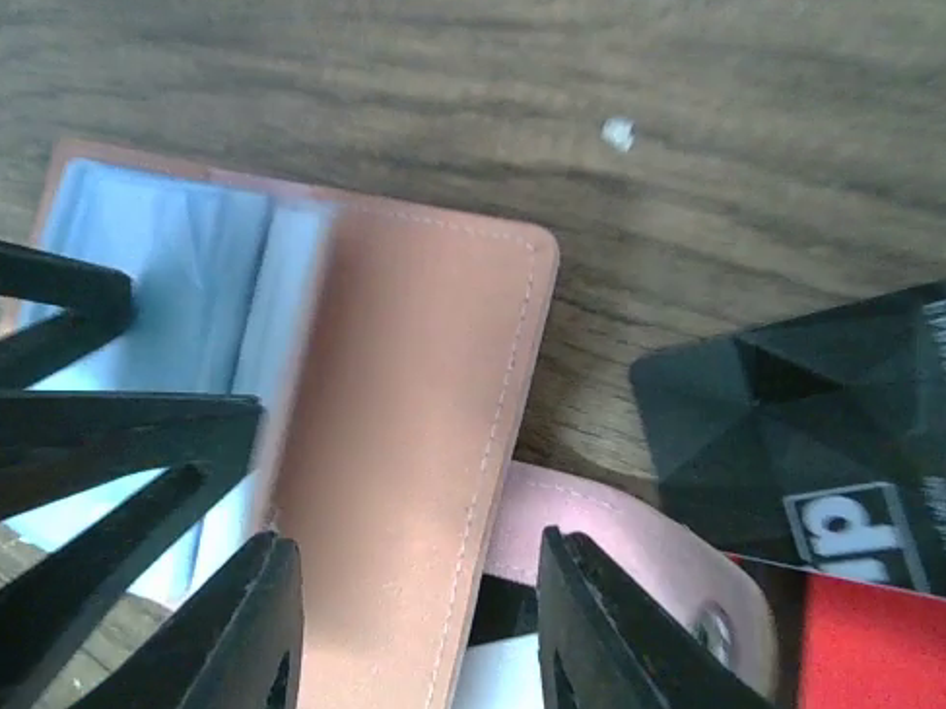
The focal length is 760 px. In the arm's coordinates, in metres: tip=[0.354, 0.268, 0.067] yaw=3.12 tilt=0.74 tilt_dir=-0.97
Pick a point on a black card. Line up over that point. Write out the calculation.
Black card: pixel (847, 441)
Where the gripper would land: (548, 525)
Offset right in the image ~ 0.050 m
Offset up in the image ~ 0.016 m
Image right, in the arm's axes = (cos(yaw), sin(yaw)) = (cos(3.12), sin(3.12)) = (-1.000, 0.022)
Image up, in the arm's axes = (-sin(yaw), cos(yaw)) = (-0.022, -1.000)
Move = offset right * image right + offset up * image up = 0.050 * (-1.000, 0.022) + 0.016 * (-0.022, -1.000) = (-0.050, -0.015) m
New position = tip + move = (0.354, 0.268) + (-0.050, -0.015) = (0.304, 0.253) m
Length of the move = sqrt((-0.050)**2 + (-0.015)**2) = 0.052 m
Lined up before moving (within 0.02 m)? 0.052 >= 0.02, so no
